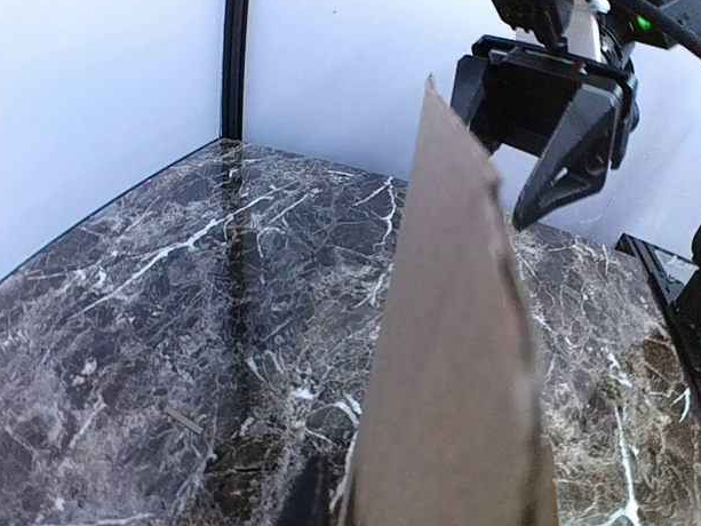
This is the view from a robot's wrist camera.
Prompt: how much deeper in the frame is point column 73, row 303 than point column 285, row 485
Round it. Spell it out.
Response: Eight inches.

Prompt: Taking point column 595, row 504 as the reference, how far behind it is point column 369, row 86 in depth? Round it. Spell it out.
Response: Fifteen inches.

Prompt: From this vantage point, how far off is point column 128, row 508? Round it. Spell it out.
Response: Seven inches.

